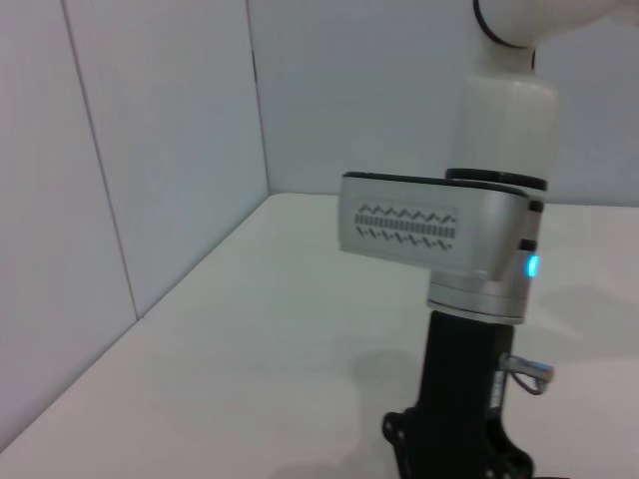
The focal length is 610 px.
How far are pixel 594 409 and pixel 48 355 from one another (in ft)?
1.557

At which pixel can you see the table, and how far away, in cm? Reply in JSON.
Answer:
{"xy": [251, 330], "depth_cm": 64.5}

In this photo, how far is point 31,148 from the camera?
1.667ft

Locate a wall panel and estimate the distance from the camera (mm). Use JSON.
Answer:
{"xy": [150, 150], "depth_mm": 670}

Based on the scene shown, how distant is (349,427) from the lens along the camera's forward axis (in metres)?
0.506

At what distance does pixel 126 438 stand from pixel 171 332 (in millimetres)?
155

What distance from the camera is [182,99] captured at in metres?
0.721

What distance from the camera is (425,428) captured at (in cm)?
36.0

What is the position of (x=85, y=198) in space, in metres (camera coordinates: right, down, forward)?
(-0.215, -0.042, 0.577)

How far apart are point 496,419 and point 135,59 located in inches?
19.37

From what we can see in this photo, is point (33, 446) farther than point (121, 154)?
No

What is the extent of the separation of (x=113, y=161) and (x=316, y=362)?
11.17 inches

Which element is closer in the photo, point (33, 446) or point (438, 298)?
point (438, 298)

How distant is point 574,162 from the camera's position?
0.862 metres

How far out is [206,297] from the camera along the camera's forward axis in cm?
71.3

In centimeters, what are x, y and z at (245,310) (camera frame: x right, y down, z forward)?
(-7.6, 7.8, 68.3)

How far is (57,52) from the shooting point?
1.721 feet

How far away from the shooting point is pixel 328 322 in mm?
649

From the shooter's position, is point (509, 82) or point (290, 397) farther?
point (290, 397)
